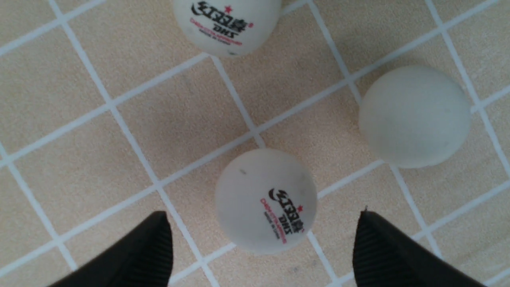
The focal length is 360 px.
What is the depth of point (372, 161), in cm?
16.5
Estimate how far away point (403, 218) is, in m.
0.167
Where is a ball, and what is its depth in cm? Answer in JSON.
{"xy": [415, 110], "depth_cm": 12.8}
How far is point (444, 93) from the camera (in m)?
0.128
